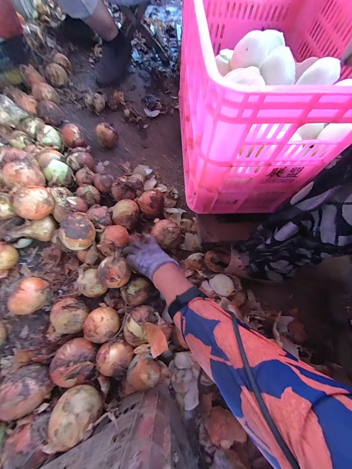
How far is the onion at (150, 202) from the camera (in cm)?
54.2
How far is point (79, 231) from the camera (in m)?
0.41
